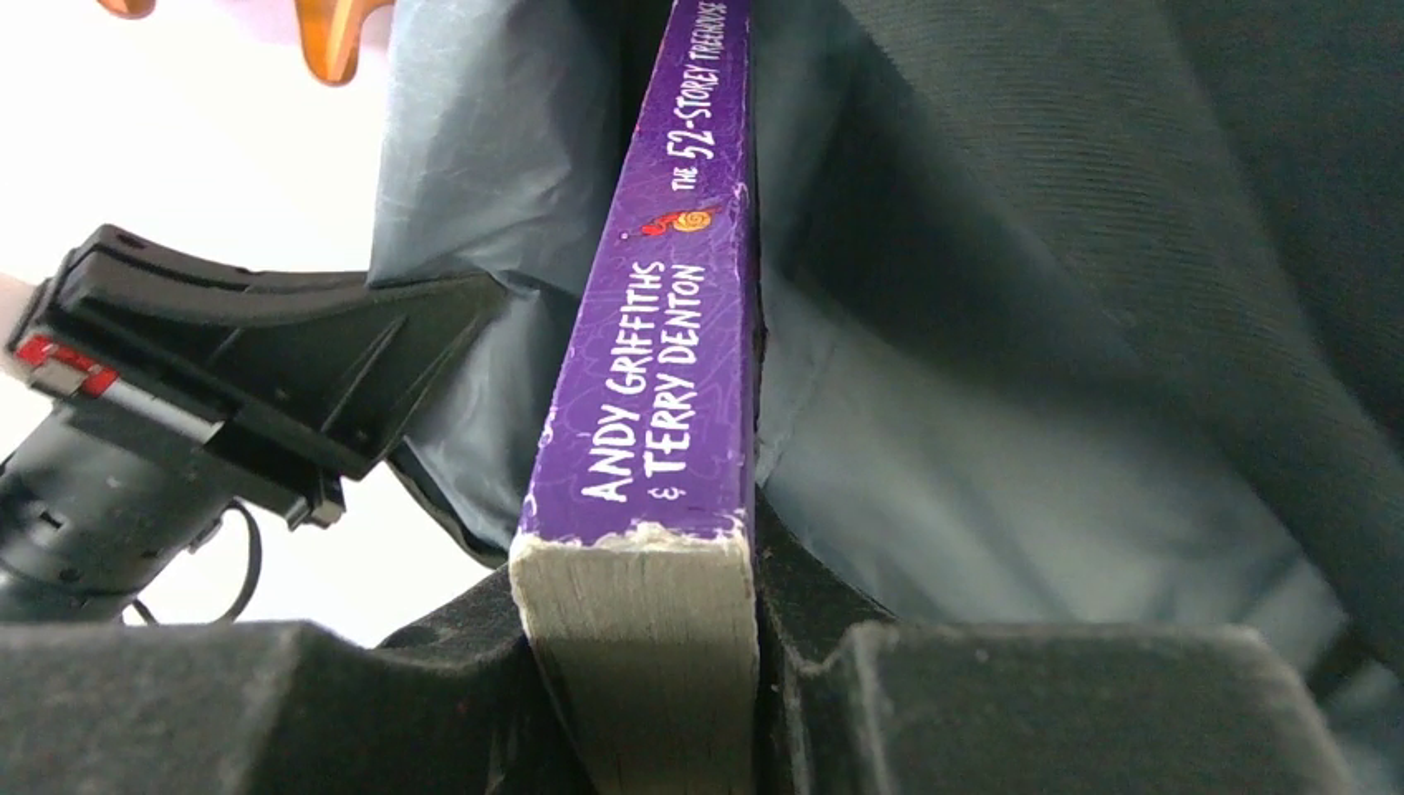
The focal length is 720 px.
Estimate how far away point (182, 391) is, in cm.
20.6
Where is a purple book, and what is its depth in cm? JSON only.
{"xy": [631, 547], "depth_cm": 6.5}
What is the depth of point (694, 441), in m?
0.07
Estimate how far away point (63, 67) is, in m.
0.57
